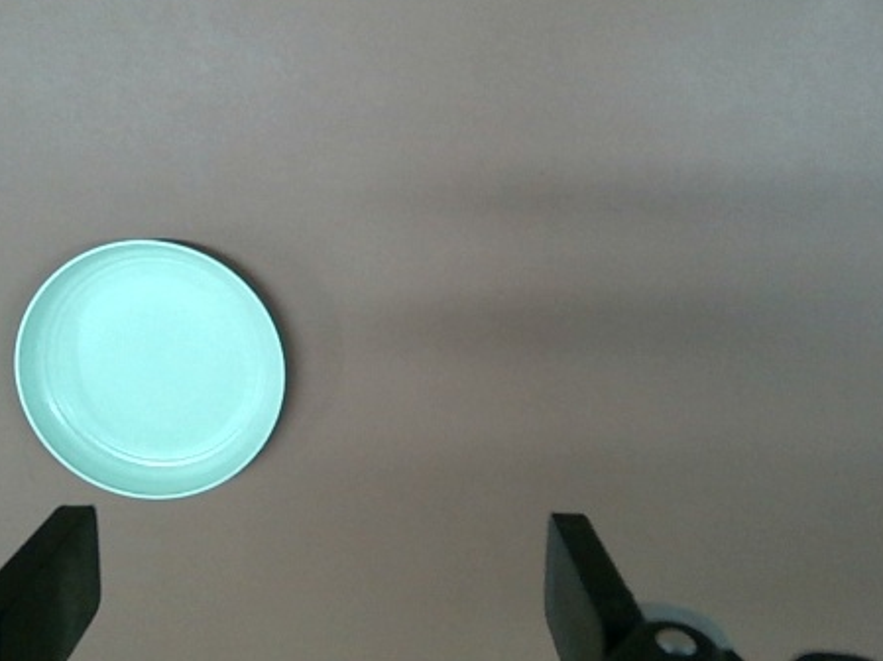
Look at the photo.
> Tell me if the mint plate at (x=150, y=370) would slide into a 0.3m opening without touching the sides.
Yes.
